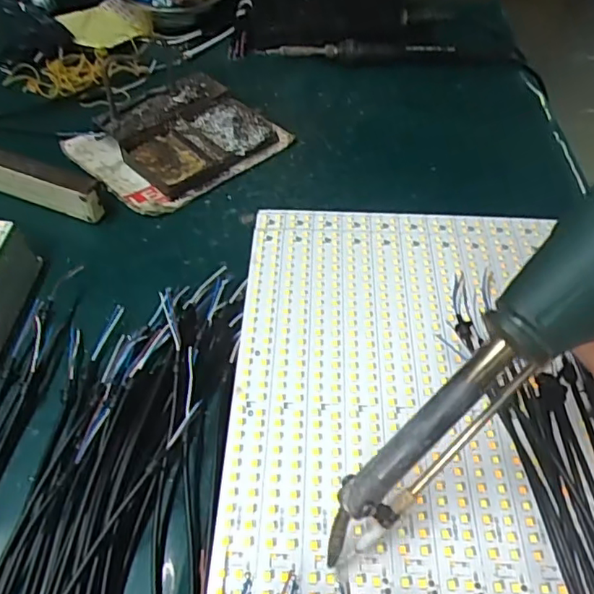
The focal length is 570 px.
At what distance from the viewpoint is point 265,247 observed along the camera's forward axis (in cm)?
34.6

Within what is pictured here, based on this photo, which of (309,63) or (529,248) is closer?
(529,248)

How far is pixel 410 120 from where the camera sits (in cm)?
52.0

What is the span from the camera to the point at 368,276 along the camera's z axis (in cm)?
33.3

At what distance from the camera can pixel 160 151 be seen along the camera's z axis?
17.50 inches

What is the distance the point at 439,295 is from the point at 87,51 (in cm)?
40.1

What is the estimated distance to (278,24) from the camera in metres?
0.545

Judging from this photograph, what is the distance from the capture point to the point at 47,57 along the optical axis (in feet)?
1.697

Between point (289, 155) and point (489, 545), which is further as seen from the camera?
point (289, 155)

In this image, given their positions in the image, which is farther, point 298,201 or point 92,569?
point 298,201

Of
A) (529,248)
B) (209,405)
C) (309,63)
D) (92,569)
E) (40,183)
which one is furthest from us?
(309,63)

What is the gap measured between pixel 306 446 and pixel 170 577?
3.39 inches

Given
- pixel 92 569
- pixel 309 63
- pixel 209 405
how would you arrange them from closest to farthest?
1. pixel 92 569
2. pixel 209 405
3. pixel 309 63

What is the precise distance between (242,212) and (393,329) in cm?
16.6

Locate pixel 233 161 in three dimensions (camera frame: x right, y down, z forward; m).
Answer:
(-0.049, -0.105, 0.444)

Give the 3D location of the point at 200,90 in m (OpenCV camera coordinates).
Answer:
(-0.081, -0.173, 0.480)

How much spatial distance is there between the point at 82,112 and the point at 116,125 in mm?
65

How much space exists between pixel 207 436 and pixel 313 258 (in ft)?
0.392

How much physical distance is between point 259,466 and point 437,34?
1.505 feet

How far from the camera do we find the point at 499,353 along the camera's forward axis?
0.203 m

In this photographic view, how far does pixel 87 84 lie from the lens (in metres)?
0.511

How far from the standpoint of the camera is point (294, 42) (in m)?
0.542

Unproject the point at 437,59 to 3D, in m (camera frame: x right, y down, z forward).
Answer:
(0.134, -0.226, 0.544)
